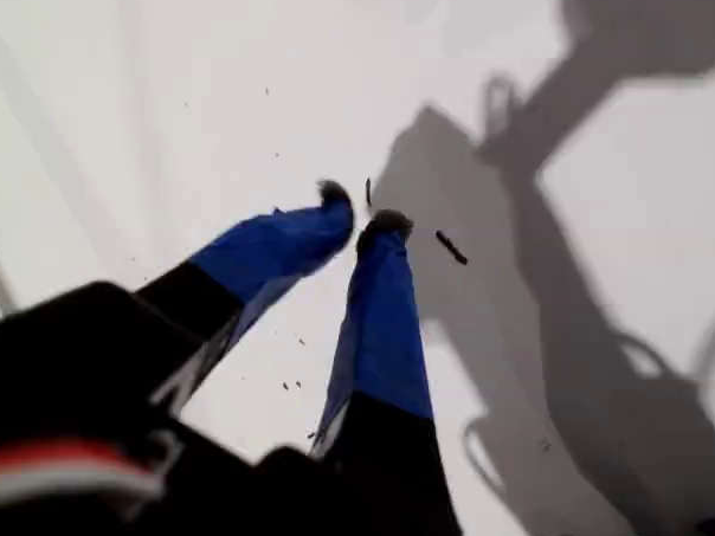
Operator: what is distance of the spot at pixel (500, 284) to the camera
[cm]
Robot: 18.1 centimeters
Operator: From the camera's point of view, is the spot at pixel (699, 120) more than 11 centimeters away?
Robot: yes
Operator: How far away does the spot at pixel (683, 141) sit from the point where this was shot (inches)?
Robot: 5.5 inches
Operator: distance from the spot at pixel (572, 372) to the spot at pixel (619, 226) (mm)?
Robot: 47 millimeters
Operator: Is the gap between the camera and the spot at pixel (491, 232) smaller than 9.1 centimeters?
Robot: no
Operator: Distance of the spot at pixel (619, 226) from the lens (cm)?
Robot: 15.5 centimeters
